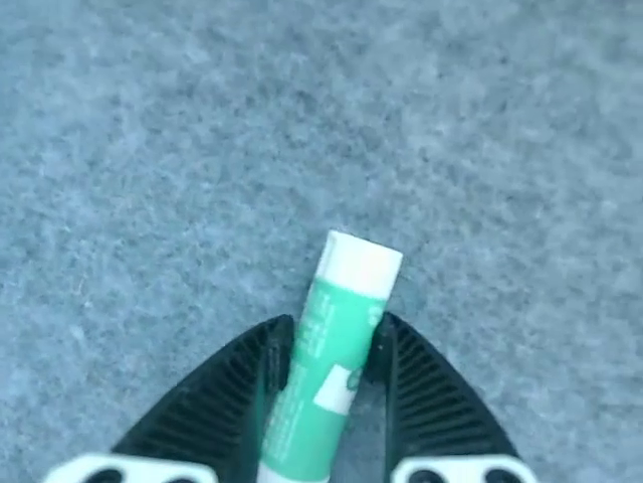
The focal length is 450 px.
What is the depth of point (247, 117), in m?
0.130
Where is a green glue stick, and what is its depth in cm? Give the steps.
Location: (347, 292)
Endpoints: (293, 354), (359, 377)
Span in the image = √((359 − 293)² + (377 − 354)²) = 70 px
Actual span ≈ 1.8 cm
Distance from the camera = focal length × actual span / span in the image = 450 × 1.8 / 70 = 11.6 cm
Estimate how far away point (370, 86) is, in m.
0.124
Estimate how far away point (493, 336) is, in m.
0.118
